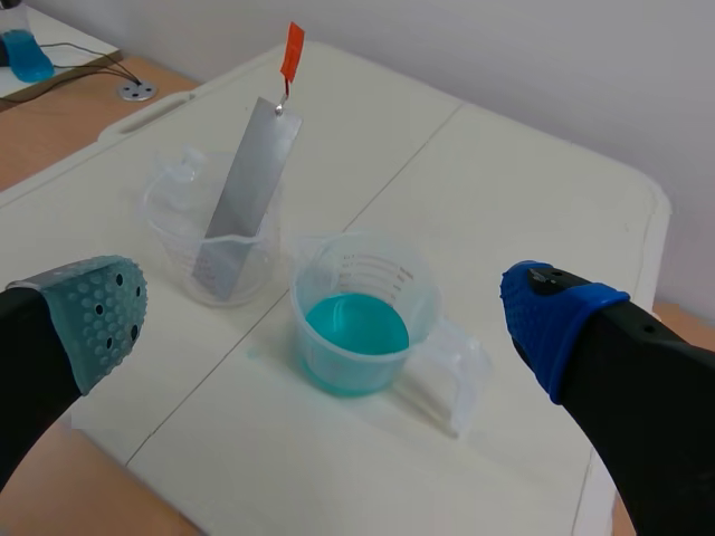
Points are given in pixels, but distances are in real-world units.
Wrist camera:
Between point x=194, y=165 and point x=58, y=70, what's the distance? Answer in a sentence. Answer: I'd say 31.6 inches.
Between point x=336, y=366 and point x=282, y=259, what's the distance? Answer in a sentence. Answer: I'd say 6.0 inches.
Between point x=345, y=105 and point x=130, y=166, what's the distance? Answer in a sentence. Answer: I'd say 10.4 inches.
Which of point x=194, y=165 and point x=58, y=70 is at the front, depth-wise? Tell me briefly. Answer: Closer: point x=194, y=165
Estimate the camera's range to point x=345, y=105. Tell me briefly. Answer: Estimated at 21.9 inches.
